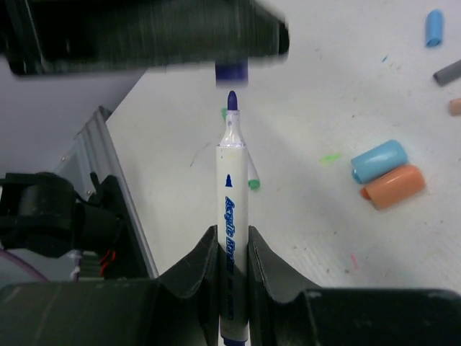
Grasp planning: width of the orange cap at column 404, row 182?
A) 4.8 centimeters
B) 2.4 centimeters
B) 2.4 centimeters
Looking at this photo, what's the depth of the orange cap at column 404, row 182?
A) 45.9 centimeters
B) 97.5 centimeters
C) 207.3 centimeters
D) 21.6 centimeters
D) 21.6 centimeters
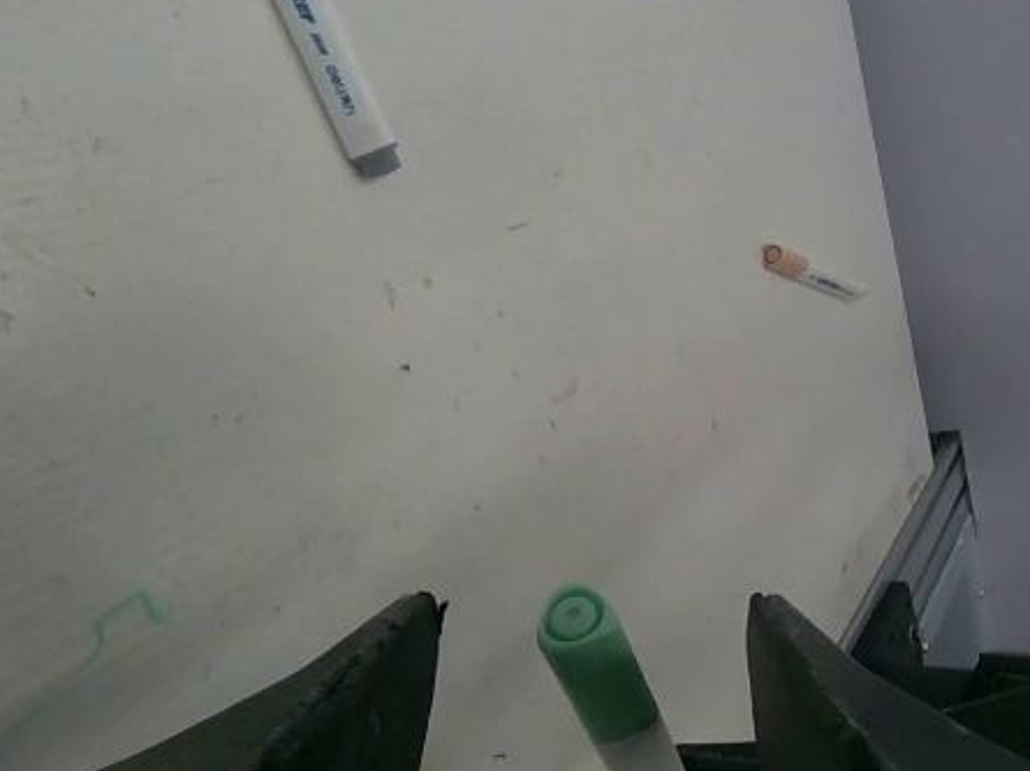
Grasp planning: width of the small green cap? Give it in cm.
1.2 centimeters
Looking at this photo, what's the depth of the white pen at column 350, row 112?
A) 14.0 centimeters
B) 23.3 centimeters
B) 23.3 centimeters
